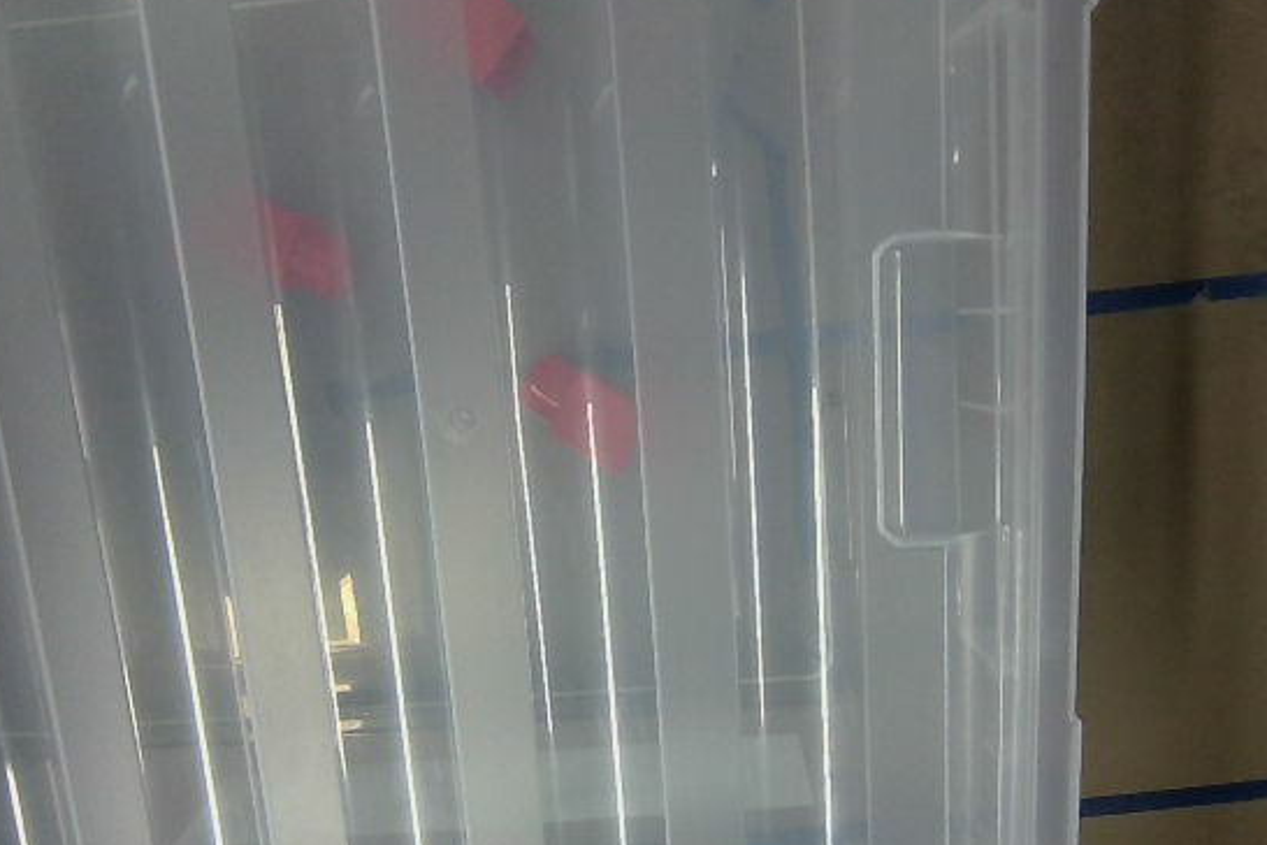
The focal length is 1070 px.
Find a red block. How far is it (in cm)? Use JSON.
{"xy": [583, 407], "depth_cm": 37.9}
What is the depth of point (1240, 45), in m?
0.44
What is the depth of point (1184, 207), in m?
0.46
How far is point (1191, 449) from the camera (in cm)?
47.9
